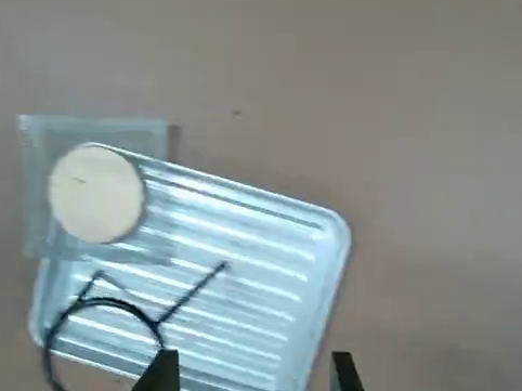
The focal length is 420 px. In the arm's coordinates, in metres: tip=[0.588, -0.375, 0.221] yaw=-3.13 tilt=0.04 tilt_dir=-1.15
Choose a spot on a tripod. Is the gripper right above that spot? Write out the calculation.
Tripod: pixel (104, 301)
Going straight down, the gripper lands at: (276, 266)
Error right in the image: about -0.159 m
Error up in the image: about -0.032 m
Image right, in the arm's axes = (cos(yaw), sin(yaw)) = (cos(-3.13), sin(-3.13)) = (-1.000, -0.012)
Image up, in the arm's axes = (-sin(yaw), cos(yaw)) = (0.012, -1.000)
Move = error right * image right + error up * image up = -0.159 * (-1.000, -0.012) + (-0.032) * (0.012, -1.000) = (0.159, 0.034) m
Goal = tip + move = (0.588, -0.375) + (0.159, 0.034) = (0.747, -0.341) m
Distance to move = sqrt(0.159^2 + 0.034^2) = 0.163 m
Lined up (within 0.02 m)? 0.163 >= 0.02, so no
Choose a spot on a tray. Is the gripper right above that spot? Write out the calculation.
Tray: pixel (266, 292)
Going straight down, the gripper lands at: (276, 266)
Error right in the image: about -0.009 m
Error up in the image: about -0.024 m
Image right, in the arm's axes = (cos(yaw), sin(yaw)) = (cos(-3.13), sin(-3.13)) = (-1.000, -0.012)
Image up, in the arm's axes = (-sin(yaw), cos(yaw)) = (0.012, -1.000)
Move = error right * image right + error up * image up = -0.009 * (-1.000, -0.012) + (-0.024) * (0.012, -1.000) = (0.009, 0.024) m
Goal = tip + move = (0.588, -0.375) + (0.009, 0.024) = (0.597, -0.351) m
Distance to move = sqrt(0.009^2 + 0.024^2) = 0.026 m
Lined up (within 0.02 m)? 0.026 >= 0.02, so no
